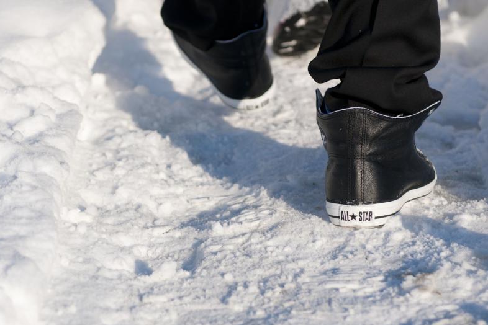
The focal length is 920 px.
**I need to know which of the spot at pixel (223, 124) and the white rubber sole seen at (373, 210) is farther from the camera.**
I'd go with the spot at pixel (223, 124).

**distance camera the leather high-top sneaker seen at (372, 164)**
Estimated at 1108mm.

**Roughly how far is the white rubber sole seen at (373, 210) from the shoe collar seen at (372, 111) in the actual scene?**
approx 120mm

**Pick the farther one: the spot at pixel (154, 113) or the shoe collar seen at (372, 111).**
That would be the spot at pixel (154, 113).

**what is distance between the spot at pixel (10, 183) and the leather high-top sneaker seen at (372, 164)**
They're about 435mm apart.

